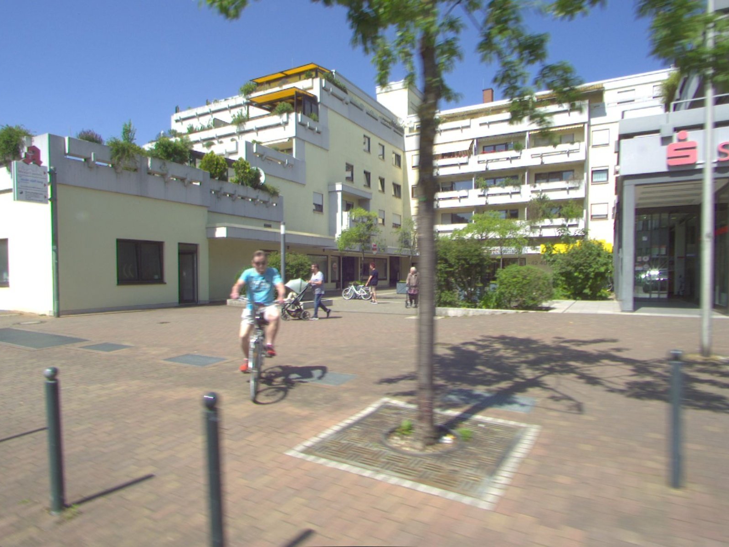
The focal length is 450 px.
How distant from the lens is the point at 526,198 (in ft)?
117

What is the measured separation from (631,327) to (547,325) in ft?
5.48

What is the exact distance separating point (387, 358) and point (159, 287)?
12.5 m

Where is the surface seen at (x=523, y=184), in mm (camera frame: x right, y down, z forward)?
(12940, -6892, 36626)

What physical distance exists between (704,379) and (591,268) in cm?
1218

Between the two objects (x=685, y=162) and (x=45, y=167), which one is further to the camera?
(x=45, y=167)

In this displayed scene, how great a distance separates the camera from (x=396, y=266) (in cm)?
4406

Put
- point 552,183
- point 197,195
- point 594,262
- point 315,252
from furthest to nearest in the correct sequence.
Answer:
point 552,183, point 315,252, point 197,195, point 594,262

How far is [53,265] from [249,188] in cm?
993

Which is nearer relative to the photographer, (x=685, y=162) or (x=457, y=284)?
(x=685, y=162)

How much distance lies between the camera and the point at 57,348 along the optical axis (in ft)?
27.1

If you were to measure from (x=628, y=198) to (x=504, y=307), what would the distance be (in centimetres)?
446

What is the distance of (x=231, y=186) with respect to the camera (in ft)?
68.3

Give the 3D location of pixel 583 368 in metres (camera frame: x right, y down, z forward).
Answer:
(3.06, 1.29, 6.27)

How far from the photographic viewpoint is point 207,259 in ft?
61.2

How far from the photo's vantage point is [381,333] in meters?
9.76

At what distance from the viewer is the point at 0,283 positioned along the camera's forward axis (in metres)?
15.0

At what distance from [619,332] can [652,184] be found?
4.76 metres

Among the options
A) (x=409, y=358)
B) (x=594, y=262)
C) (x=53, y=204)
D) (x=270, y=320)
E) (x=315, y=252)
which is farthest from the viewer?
(x=315, y=252)

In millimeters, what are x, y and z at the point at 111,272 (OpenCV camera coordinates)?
(-8591, -25, 15055)

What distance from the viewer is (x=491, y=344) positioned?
811 cm

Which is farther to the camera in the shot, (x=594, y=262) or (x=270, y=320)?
(x=594, y=262)

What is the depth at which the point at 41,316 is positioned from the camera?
1309cm
